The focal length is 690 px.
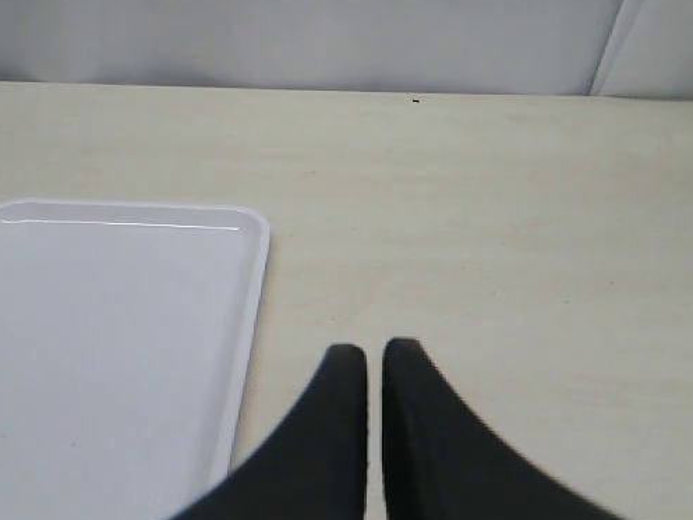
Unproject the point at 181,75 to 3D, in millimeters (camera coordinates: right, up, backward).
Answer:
(-160, 179, -663)

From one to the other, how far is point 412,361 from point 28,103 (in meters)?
0.609

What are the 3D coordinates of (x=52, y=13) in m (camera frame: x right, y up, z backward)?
(-0.270, 0.227, -0.627)

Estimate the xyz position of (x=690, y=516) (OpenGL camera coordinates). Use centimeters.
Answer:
(14.9, -11.1, -30.6)

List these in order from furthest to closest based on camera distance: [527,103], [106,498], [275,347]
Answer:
[527,103] > [275,347] > [106,498]

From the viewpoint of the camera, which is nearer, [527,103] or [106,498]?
[106,498]

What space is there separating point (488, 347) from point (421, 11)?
371mm

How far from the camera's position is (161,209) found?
469 millimetres

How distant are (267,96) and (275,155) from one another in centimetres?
11.5

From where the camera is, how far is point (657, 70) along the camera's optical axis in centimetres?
65.2

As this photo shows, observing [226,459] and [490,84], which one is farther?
[490,84]

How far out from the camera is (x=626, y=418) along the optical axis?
1.147 feet

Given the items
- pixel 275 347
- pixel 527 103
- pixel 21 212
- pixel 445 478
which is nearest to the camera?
pixel 445 478

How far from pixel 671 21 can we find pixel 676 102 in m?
0.081

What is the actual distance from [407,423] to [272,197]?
1.404 feet

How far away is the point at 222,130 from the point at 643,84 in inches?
15.93

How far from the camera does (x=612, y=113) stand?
2.110 feet

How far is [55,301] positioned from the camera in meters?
0.402

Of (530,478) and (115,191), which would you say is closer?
(530,478)

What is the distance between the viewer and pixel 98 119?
594 millimetres

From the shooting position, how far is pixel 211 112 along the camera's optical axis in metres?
0.615

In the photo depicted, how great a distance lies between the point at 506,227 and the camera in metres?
0.484

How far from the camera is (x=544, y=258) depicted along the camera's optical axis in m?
0.455
